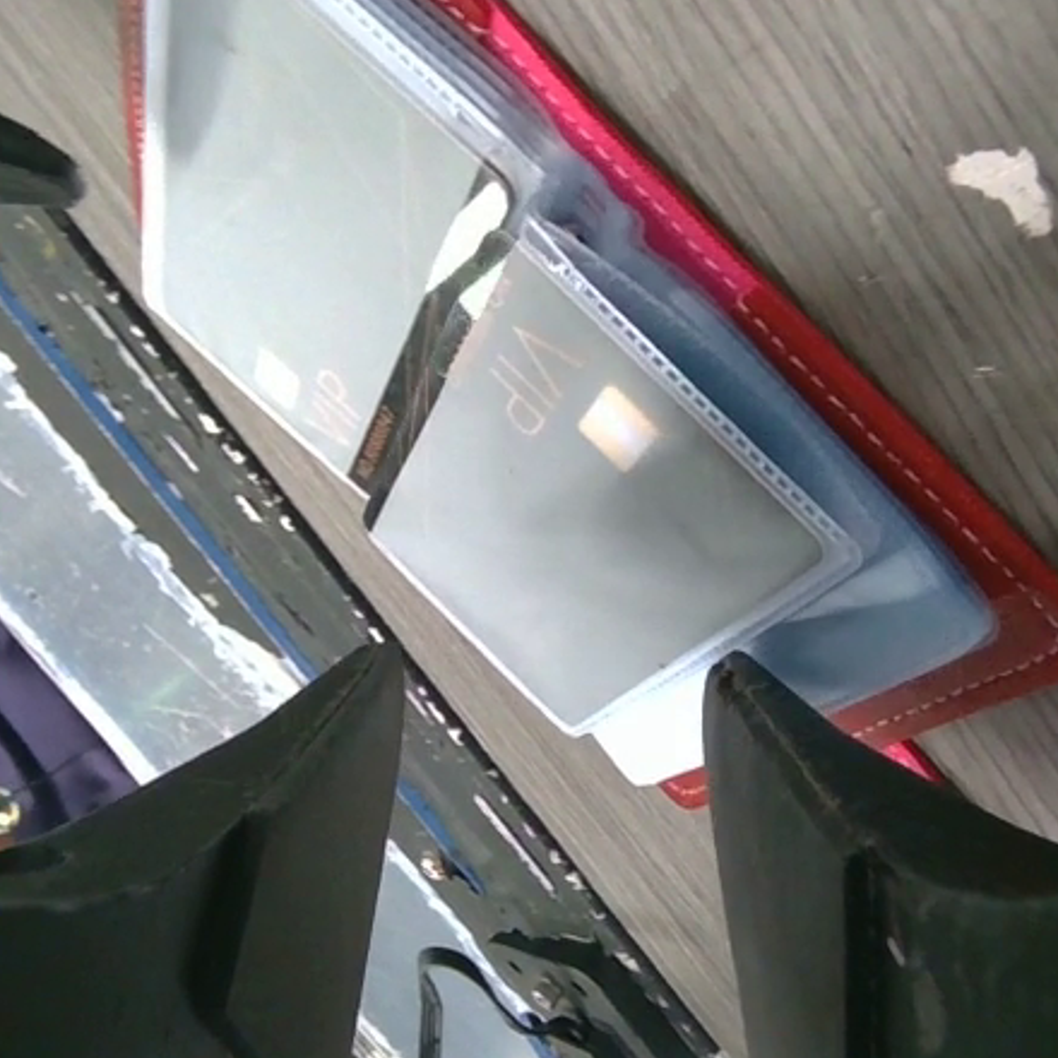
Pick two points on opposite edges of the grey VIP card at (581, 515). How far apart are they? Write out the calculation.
True span ≈ 5.2 cm
Opposite edges: (444, 378), (711, 645)
Span in pixels = √((711 - 444)² + (645 - 378)²) = 378 px
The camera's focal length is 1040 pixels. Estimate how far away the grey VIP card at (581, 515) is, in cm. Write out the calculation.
Distance = focal length × true span / span in pixels = 1040 × 5.2 / 378 = 14.3 cm
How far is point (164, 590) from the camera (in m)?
0.367
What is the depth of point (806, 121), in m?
0.102
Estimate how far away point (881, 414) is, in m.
0.115
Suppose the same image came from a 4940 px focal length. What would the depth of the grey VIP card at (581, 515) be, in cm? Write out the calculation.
Distance = focal length × true span / span in pixels = 4940 × 5.2 / 378 = 68.0 cm
